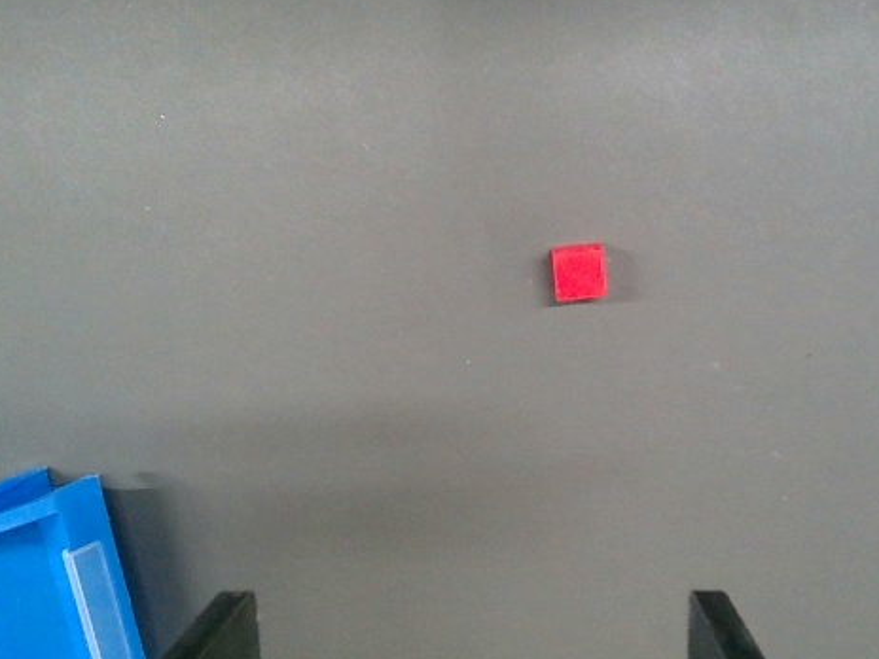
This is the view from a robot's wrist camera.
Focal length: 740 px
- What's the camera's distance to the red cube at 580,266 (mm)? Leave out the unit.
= 526
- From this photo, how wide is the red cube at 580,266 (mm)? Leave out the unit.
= 36
